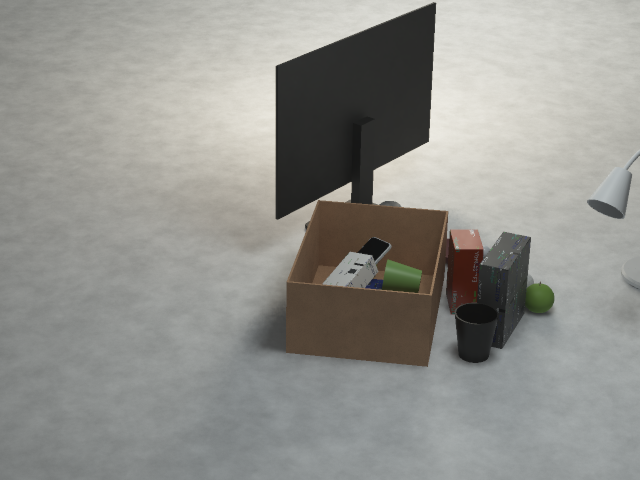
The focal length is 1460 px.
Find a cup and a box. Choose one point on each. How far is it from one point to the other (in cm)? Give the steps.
Cup: at (401, 278), depth ≈ 311.7 cm
Box: at (353, 271), depth ≈ 308.6 cm
Offset across the image ≈ 10.5 cm
Depth offset = 311.7 - 308.6 = 3.1 cm
Total distance = √(offset across the image² + depth offset²) = √(10.5² + 3.1²) = 10.9 cm
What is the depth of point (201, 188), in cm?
379.8
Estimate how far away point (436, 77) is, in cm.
455.2
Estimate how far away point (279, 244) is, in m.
3.52
